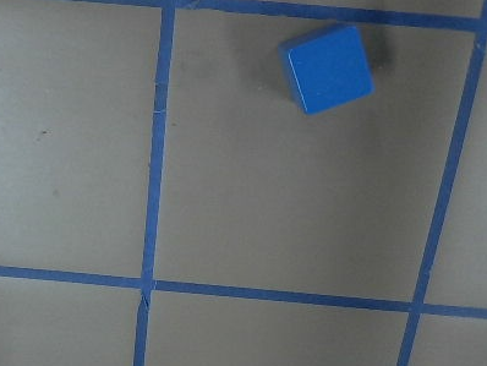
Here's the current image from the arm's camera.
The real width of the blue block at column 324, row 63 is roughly 5 cm.
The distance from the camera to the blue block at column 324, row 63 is 39 cm.
